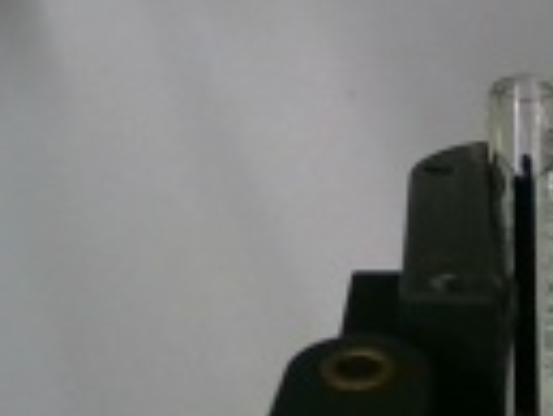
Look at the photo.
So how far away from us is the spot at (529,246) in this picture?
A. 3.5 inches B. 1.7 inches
A. 3.5 inches
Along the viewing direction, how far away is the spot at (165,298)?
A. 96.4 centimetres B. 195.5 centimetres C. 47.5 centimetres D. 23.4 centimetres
D. 23.4 centimetres
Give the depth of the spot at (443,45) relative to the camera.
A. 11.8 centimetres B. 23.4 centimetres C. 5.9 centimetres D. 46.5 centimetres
B. 23.4 centimetres
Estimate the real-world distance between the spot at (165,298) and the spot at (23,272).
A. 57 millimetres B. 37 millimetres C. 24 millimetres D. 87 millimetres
B. 37 millimetres
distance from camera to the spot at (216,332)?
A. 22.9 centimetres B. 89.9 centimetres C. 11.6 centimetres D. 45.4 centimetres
A. 22.9 centimetres
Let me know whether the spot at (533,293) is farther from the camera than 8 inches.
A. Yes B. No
B. No
